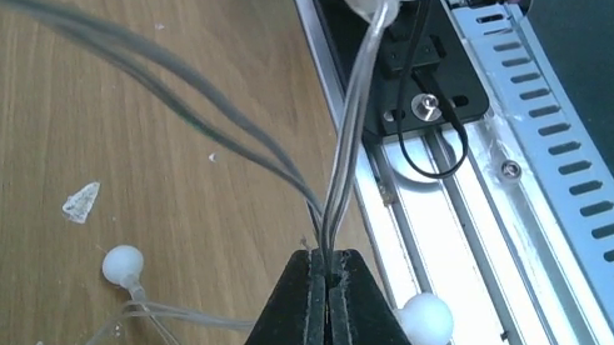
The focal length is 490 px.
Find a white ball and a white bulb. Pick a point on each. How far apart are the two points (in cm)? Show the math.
White ball: pixel (123, 263), depth ≈ 20.3 cm
White bulb: pixel (425, 316), depth ≈ 20.4 cm
Gap in the image plane ≈ 12.8 cm
Depth gap = 20.4 − 20.3 = 0.1 cm
Total distance = √(gap in the image plane² + depth gap²) = √(12.8² + 0.1²) = 12.8 cm
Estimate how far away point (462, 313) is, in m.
0.211
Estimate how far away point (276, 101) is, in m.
0.254
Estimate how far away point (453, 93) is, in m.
0.255
